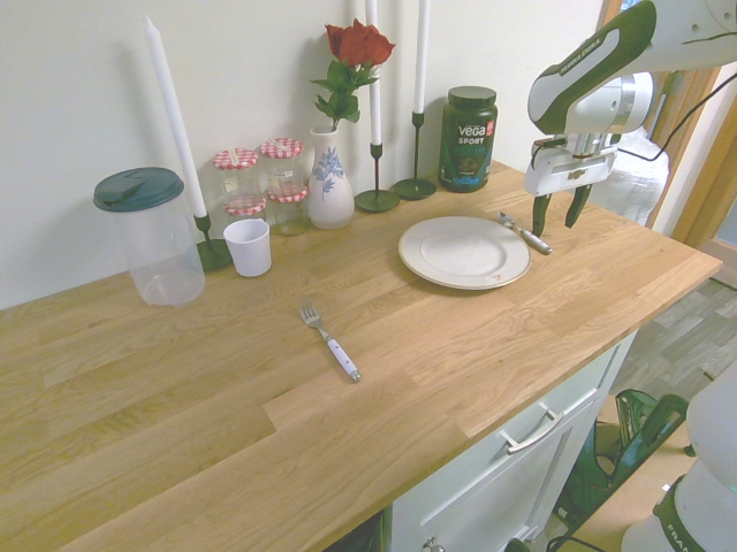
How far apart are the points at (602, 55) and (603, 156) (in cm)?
35.0
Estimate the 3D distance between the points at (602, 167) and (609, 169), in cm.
2.1
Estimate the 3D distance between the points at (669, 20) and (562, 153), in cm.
32.9
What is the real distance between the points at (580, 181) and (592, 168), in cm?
3.1
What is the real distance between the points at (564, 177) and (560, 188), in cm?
2.0
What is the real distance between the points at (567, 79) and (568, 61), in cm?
2.4
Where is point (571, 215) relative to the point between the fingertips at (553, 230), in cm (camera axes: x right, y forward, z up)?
3.7, -0.2, 3.0
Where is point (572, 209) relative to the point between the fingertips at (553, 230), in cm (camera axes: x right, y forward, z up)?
3.6, -0.8, 4.1
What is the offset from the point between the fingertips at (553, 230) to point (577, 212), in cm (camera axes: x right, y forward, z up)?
4.4, -1.3, 3.6
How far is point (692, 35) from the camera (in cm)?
46.6
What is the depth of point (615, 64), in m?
0.54
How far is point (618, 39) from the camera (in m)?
0.52
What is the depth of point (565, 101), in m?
0.63
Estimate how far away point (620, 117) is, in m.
0.67
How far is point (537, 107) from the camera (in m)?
0.68
